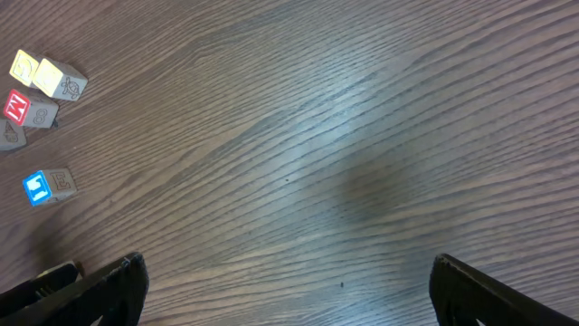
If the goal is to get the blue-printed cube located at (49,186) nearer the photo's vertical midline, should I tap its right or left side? left
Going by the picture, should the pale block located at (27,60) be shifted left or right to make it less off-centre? right
